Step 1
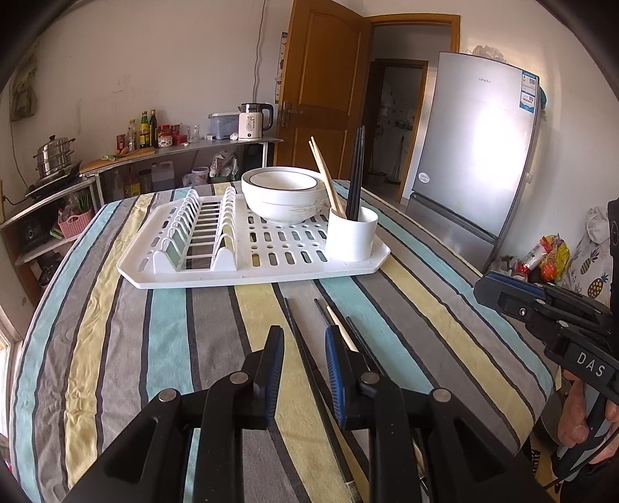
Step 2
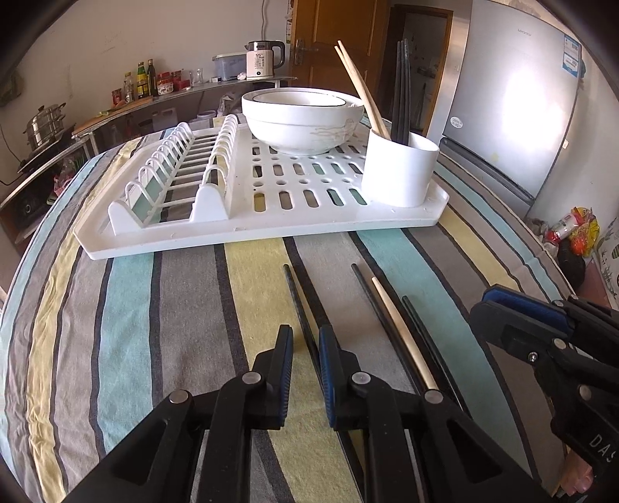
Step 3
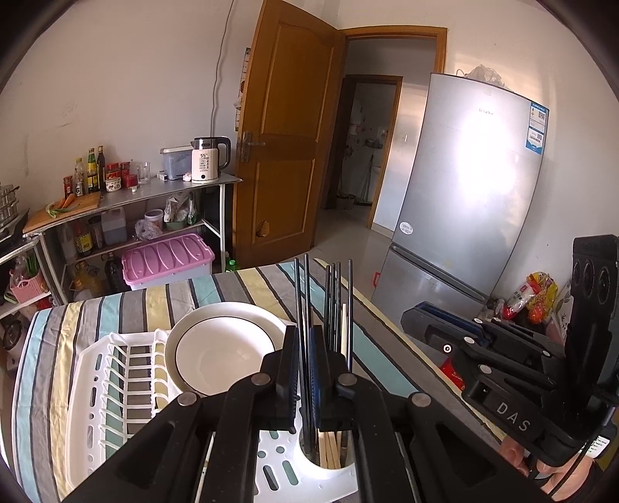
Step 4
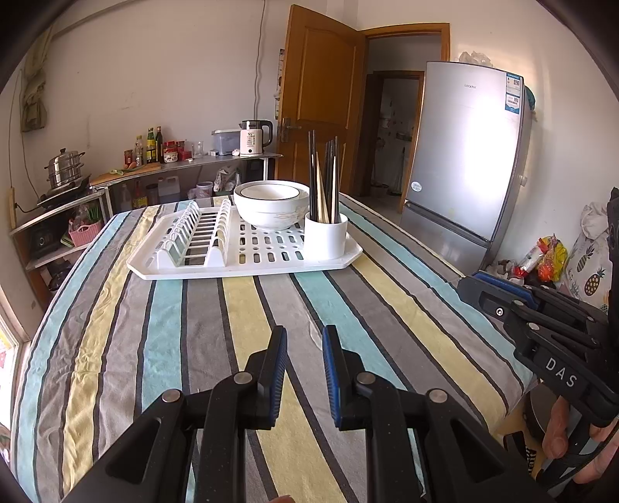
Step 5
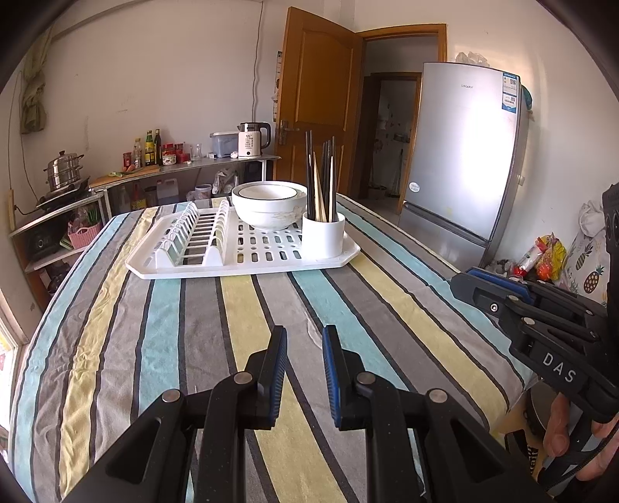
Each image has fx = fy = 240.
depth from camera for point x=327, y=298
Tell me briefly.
Depth: 309 millimetres.
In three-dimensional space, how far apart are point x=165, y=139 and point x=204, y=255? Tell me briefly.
The distance is about 1519 millimetres.
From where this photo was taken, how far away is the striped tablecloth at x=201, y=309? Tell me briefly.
I'd estimate 268 millimetres.
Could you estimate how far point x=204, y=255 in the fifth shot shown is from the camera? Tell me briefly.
Depth: 359 millimetres.
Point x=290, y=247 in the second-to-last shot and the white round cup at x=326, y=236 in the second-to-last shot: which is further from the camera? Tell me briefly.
Point x=290, y=247 in the second-to-last shot is further away.
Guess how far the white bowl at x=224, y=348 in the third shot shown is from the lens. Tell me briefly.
About 278 millimetres.
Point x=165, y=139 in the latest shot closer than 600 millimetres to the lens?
No
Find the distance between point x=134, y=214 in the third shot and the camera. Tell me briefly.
1166 millimetres from the camera.
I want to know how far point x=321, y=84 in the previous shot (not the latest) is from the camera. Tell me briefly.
1359 millimetres from the camera.
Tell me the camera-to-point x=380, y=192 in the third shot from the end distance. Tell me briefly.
It's roughly 2772 millimetres from the lens.
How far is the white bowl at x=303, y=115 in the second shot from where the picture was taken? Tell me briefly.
203 millimetres, roughly.
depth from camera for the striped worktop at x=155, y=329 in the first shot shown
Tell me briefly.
206 millimetres, roughly.
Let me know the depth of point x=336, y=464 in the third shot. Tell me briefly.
It's about 163 millimetres away.
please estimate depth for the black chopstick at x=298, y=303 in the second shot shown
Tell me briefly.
It's about 145 millimetres away.
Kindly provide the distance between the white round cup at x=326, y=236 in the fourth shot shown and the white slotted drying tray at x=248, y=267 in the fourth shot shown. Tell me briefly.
125 millimetres or so.
